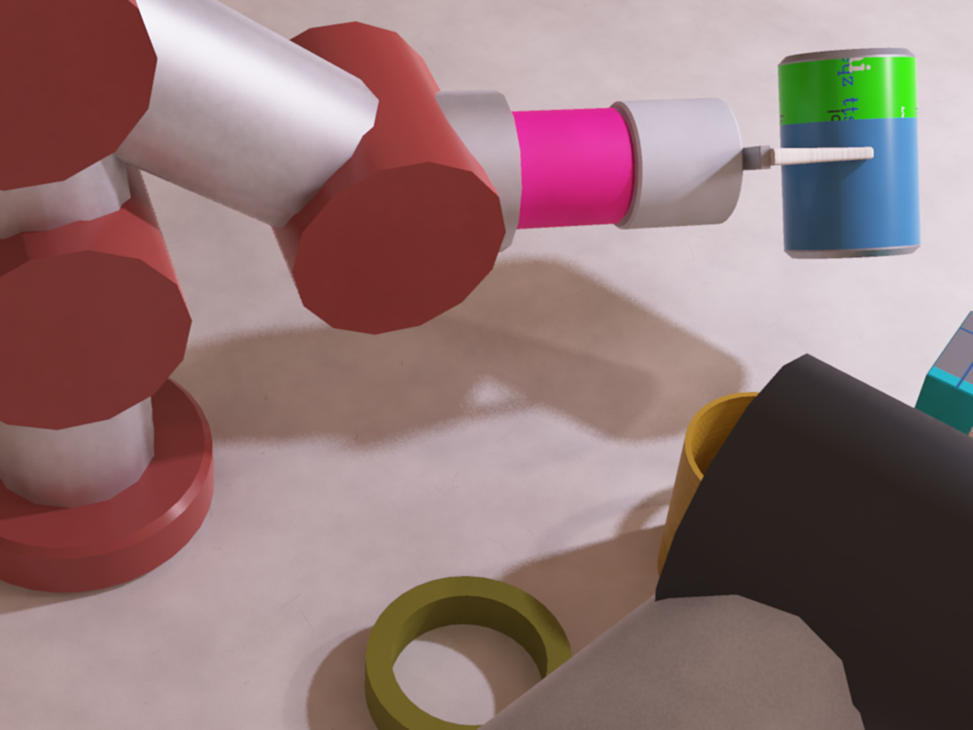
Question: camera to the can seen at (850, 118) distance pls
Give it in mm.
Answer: 926 millimetres

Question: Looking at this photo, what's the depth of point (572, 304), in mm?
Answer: 1072 millimetres

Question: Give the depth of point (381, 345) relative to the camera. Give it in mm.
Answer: 1035 millimetres

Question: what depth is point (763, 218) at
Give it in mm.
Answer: 1144 millimetres

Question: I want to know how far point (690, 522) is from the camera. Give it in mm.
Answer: 404 millimetres

